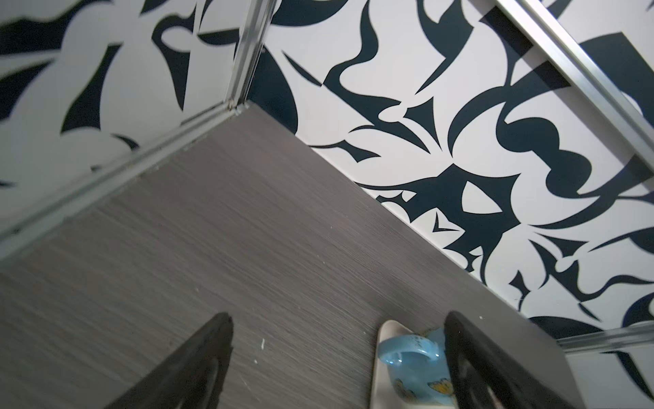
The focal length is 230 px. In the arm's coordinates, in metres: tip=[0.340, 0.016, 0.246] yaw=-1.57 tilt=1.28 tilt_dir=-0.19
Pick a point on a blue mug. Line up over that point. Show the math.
Blue mug: at (414, 368)
Where the gripper would land: (212, 390)
Error right in the picture ≈ 0.239 m
Error up in the picture ≈ 0.026 m
Picture right, in the arm's axes = (cos(yaw), sin(yaw)) = (cos(-1.57), sin(-1.57)) = (0.001, -1.000)
Picture up, in the arm's axes = (-sin(yaw), cos(yaw)) = (1.000, 0.001)
Move = error right × picture right + error up × picture up = 0.239 × (0.001, -1.000) + 0.026 × (1.000, 0.001) = (0.026, -0.239) m
New position = tip + move = (0.340, 0.016) + (0.026, -0.239) = (0.366, -0.223) m
Distance to move = √(0.026² + (-0.239)²) = 0.240 m
Lined up to begin with (within 0.02 m)? 0.240 ≥ 0.02, so no
